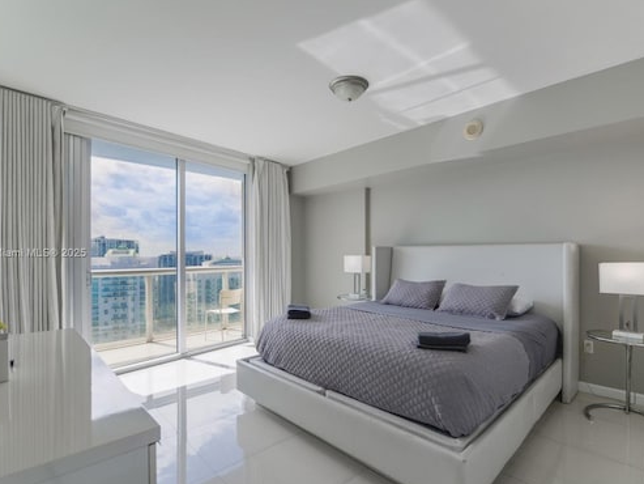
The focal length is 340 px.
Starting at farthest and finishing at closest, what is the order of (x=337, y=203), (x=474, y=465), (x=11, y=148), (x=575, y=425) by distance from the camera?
(x=337, y=203) > (x=11, y=148) > (x=575, y=425) > (x=474, y=465)

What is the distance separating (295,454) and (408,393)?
905mm

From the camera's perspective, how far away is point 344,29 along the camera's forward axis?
213 cm

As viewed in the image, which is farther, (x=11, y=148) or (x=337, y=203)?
(x=337, y=203)

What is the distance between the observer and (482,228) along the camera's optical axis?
3.69 meters

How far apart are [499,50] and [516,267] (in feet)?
6.44

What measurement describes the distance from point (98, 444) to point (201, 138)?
367 centimetres

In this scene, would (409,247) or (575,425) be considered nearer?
(575,425)

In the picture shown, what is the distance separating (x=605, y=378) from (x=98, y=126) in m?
5.23

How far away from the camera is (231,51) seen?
238cm

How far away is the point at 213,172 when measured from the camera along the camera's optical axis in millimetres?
4658

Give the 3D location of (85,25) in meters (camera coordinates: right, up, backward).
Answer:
(-1.41, 1.29, -2.17)

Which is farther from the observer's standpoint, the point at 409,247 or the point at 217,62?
the point at 409,247

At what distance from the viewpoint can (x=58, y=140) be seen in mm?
3197

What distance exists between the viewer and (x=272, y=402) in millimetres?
2541

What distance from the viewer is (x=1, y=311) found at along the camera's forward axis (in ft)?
9.30

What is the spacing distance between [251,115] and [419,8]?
190 cm

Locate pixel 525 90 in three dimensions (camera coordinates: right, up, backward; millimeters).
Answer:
(1705, 1252, -2832)

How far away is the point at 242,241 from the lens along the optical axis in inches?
196

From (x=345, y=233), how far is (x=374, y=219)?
509 millimetres

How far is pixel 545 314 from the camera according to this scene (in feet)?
10.1

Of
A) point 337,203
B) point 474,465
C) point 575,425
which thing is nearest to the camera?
point 474,465

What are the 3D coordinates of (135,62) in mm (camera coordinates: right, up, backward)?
(-1309, 1261, -2535)
